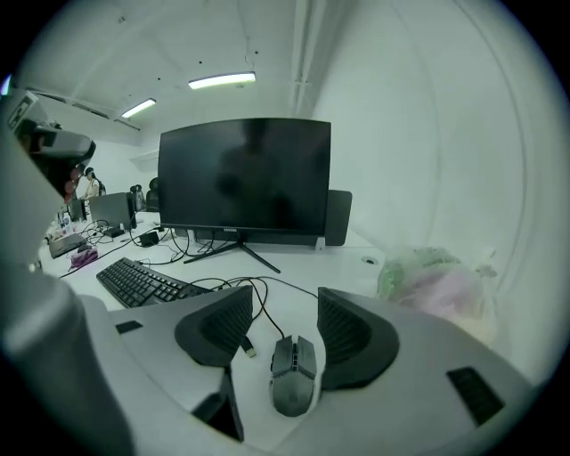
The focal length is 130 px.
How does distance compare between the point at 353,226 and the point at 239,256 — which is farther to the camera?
the point at 353,226

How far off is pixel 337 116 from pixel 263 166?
1385 millimetres

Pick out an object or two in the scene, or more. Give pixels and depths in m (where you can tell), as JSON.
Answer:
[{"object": "grey computer mouse", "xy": [294, 373]}, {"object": "white desk", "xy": [285, 267], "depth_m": 0.435}]

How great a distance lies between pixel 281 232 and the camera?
43.3cm

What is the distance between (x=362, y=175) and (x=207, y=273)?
995mm

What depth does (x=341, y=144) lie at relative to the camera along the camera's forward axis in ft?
3.674

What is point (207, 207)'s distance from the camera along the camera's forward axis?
41.0 centimetres

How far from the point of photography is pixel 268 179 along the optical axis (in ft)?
1.287

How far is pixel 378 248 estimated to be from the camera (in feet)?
1.967

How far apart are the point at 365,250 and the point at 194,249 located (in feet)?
2.499

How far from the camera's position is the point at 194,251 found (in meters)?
0.485

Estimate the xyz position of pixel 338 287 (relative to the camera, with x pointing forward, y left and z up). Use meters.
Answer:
(0.346, -0.152, -0.177)

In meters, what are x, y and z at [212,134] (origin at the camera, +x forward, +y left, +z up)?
(0.353, 0.232, 0.290)

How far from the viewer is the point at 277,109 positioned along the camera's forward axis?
99.86 inches

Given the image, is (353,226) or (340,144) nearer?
(353,226)

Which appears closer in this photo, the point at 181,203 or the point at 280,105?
the point at 181,203

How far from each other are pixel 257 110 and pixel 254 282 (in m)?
3.608

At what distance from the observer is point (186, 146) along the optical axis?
0.359 meters
